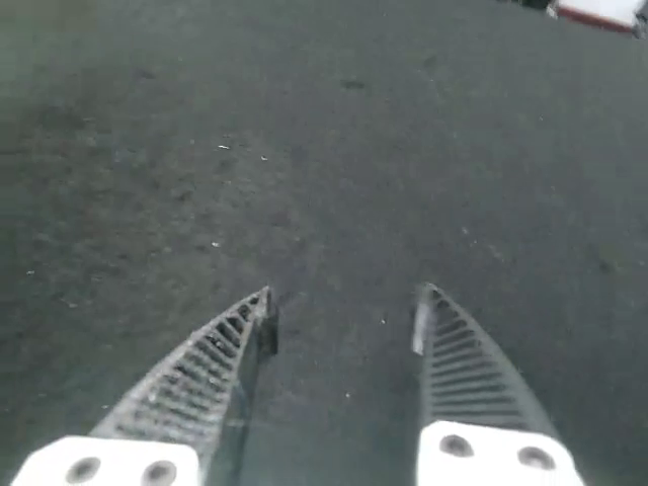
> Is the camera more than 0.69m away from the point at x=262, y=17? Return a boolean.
False
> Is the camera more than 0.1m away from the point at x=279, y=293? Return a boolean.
True
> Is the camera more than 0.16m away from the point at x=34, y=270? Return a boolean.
True
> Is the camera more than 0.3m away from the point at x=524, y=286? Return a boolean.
False
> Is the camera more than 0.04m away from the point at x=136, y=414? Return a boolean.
True
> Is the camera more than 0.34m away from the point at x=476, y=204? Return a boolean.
False
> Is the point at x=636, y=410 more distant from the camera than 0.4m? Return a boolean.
False
